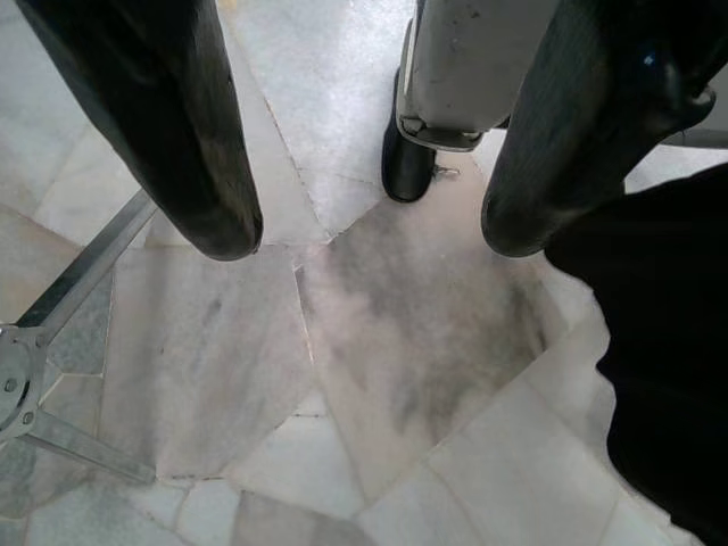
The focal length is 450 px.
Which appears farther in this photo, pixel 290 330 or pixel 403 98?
pixel 290 330

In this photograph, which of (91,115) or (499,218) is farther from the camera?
(499,218)

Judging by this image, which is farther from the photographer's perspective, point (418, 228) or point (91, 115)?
point (418, 228)

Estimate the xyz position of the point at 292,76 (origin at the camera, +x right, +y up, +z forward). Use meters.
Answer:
(-0.087, 0.246, 0.546)

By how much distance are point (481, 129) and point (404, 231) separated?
0.321m

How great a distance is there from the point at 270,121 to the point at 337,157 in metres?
0.091

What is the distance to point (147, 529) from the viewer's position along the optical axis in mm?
534

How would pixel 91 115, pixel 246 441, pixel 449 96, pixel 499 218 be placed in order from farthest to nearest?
pixel 246 441, pixel 449 96, pixel 499 218, pixel 91 115

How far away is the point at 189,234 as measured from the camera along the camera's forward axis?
0.085m

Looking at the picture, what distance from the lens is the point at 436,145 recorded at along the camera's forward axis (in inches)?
10.63

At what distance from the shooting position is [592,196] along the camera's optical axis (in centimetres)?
7.1

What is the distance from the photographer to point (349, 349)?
54.7cm

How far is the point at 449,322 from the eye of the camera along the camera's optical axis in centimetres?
56.0

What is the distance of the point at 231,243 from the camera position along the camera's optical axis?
0.091m

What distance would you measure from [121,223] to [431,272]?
1.149 ft

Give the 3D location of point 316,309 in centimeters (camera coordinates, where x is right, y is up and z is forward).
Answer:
(-5.8, -3.6, 54.7)

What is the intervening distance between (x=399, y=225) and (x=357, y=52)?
21.7 centimetres

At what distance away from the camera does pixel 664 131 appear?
2.48 inches

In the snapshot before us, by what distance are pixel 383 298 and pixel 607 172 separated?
48.9 centimetres

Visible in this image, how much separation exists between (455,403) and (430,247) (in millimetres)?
194

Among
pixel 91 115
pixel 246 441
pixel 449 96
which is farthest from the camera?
pixel 246 441

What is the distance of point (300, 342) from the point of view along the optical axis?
54.2 centimetres

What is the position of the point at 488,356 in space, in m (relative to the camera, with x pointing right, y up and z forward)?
(0.153, -0.095, 0.561)
